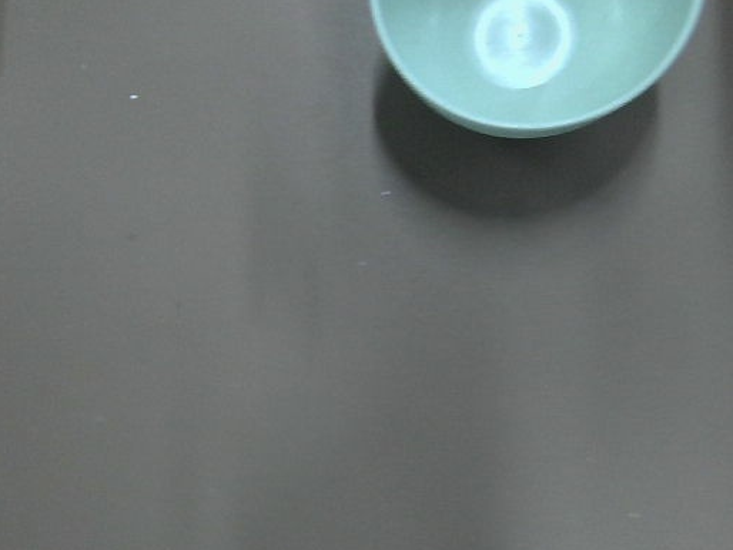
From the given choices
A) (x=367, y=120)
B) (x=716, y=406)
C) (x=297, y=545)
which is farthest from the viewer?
(x=367, y=120)

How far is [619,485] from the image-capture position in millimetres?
291

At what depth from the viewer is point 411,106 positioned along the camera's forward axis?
0.328 meters

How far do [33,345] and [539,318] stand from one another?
0.256 m

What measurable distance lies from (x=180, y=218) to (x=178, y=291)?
1.47 inches

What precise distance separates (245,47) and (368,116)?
2.97 inches

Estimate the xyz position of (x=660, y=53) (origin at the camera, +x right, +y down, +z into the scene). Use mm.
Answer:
(120, -90, 267)

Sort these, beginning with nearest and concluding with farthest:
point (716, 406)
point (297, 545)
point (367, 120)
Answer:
1. point (716, 406)
2. point (297, 545)
3. point (367, 120)

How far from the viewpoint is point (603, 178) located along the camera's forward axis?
310mm

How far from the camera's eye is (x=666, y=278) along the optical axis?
0.299m

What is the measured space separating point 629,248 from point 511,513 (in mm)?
134

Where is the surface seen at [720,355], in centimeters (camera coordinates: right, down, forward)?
(15.9, 3.6, 29.2)

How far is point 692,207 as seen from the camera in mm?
302

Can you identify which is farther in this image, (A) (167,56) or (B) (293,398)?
(A) (167,56)

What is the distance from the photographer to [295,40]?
342mm

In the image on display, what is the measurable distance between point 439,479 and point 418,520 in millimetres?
21

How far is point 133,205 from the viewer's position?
0.344m

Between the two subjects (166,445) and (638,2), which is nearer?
(638,2)

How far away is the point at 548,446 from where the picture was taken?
0.977 ft

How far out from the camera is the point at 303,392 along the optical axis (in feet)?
1.044

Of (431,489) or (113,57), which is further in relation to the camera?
(113,57)

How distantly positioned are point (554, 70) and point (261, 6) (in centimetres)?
15.3

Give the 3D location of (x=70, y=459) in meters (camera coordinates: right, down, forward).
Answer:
(-0.148, 0.093, 0.332)
